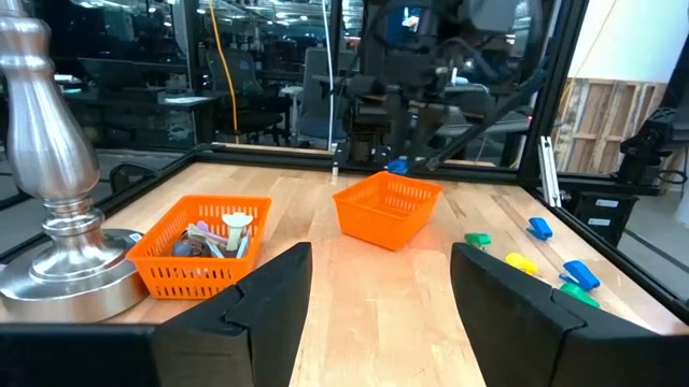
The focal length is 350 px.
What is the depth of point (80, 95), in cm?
212.3
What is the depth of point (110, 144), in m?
2.587
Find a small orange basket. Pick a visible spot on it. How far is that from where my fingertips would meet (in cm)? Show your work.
Where the fingertips would meet: pixel (380, 258), depth ≈ 11.0 cm
Small orange basket: pixel (180, 277), depth ≈ 33.2 cm
Ahead = object depth - fingertip depth = 33.2 - 11.0 = 22.2 cm
Right of the fingertips ≈ -17.0 cm
Down from the fingertips ≈ 5.8 cm
Straight-line distance = sqrt(ahead^2 + right^2 + down^2) = sqrt(22.2^2 + (-17.0)^2 + 5.8^2) = 28.6 cm
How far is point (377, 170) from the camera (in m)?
0.760
